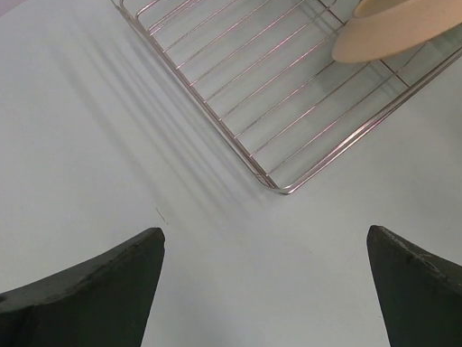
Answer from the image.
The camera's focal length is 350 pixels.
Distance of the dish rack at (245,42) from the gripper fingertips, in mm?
363 mm.

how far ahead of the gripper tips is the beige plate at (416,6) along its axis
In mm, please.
213 mm.

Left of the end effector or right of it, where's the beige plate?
Right.

